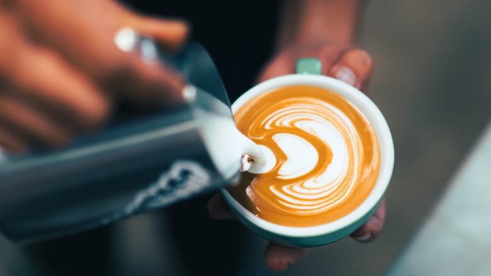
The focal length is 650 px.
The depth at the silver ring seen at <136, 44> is 262 mm.
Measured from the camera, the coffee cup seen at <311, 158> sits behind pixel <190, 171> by 81 mm.
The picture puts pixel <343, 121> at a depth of 404 mm.
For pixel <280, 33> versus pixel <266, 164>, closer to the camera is pixel <266, 164>.
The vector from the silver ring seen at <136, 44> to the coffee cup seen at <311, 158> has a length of 165 mm.
